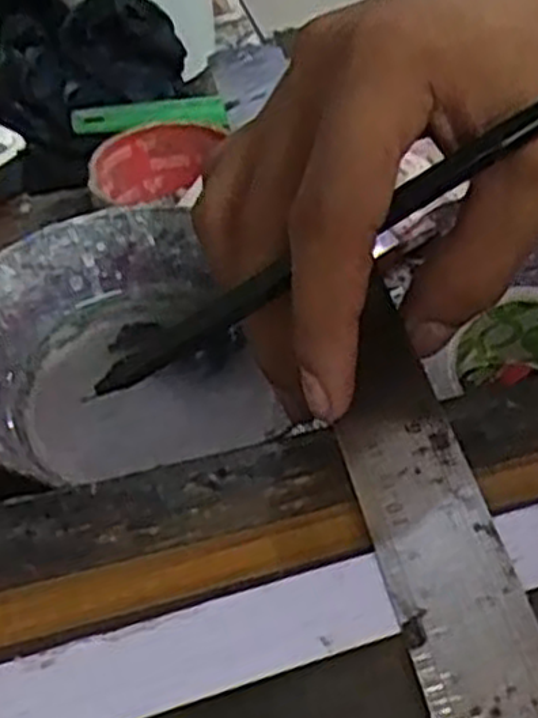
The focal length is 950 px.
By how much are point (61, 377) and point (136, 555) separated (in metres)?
0.226

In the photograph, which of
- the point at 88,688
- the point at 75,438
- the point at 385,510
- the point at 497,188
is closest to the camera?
the point at 88,688

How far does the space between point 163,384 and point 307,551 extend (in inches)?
8.65

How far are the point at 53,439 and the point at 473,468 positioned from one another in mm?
226

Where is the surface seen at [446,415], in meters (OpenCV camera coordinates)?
(0.045, 0.014, 0.240)

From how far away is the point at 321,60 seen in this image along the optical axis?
0.236m

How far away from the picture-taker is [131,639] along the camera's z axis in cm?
19.9

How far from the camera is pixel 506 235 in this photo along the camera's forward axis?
24.2cm

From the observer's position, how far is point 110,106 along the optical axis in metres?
0.543

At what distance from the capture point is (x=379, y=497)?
221 mm

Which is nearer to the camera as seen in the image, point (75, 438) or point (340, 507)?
point (340, 507)

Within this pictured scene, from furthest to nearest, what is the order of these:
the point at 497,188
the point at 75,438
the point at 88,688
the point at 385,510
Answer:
the point at 75,438 > the point at 497,188 > the point at 385,510 > the point at 88,688

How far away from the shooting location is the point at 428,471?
0.226 m

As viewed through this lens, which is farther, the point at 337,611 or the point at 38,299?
the point at 38,299

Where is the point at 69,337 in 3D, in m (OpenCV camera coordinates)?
(-0.090, -0.009, 0.439)

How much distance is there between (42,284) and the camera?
0.431 metres

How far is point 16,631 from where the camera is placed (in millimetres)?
202

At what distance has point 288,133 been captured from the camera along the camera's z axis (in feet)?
0.805

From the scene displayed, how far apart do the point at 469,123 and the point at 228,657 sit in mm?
139

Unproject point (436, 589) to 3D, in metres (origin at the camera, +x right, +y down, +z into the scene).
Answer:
(0.036, 0.050, 0.204)

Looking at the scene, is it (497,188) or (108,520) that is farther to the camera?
(497,188)

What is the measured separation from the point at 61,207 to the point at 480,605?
1.361 ft

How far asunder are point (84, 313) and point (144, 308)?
27mm
